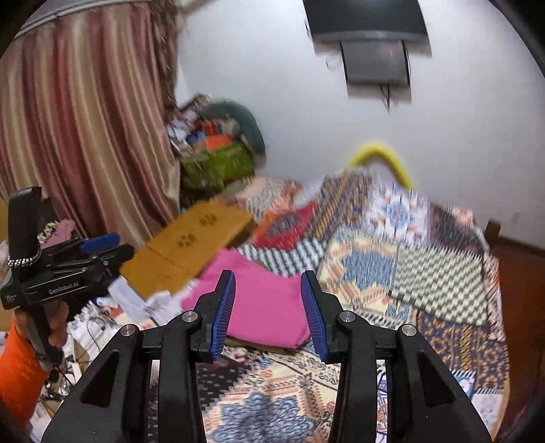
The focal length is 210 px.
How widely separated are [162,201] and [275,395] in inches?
64.13

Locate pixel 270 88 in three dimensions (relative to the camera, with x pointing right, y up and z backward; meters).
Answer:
(0.031, 1.022, -1.319)

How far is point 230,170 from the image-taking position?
1526mm

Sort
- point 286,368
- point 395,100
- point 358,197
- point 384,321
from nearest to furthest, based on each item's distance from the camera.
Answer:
point 286,368, point 384,321, point 358,197, point 395,100

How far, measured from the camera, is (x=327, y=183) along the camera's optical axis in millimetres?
717

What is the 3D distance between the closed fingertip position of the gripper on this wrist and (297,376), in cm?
22.1

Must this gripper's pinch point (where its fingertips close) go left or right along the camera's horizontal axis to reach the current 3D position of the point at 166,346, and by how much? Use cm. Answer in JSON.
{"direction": "left", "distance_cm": 3.6}

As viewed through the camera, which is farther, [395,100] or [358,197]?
[395,100]

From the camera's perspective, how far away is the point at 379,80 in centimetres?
86.9

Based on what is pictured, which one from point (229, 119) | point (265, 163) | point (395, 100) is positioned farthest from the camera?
point (265, 163)

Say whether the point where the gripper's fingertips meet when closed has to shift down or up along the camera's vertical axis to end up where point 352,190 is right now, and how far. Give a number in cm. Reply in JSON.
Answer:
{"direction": "up", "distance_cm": 15.0}

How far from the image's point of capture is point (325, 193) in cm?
67.4

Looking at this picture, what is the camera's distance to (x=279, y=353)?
0.943 ft

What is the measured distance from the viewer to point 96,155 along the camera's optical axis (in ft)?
3.483

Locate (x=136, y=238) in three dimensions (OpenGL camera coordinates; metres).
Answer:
(-1.001, -0.092, -1.402)

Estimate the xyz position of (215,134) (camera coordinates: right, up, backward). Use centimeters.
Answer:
(-39.4, 70.9, -148.3)

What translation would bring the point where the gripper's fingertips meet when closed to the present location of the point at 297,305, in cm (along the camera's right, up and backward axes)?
(5.0, -9.4, -19.6)

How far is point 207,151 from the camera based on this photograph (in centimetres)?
139.1

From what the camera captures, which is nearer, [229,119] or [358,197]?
[358,197]

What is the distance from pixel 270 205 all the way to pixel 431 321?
0.791m

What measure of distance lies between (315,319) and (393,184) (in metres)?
0.704

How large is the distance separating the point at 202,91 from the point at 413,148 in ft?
5.942

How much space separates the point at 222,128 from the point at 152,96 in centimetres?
71.6

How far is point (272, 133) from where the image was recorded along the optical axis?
154.9 centimetres

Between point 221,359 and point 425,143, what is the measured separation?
1.489 meters

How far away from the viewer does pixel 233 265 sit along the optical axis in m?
0.423

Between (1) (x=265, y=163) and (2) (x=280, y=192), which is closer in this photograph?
(2) (x=280, y=192)
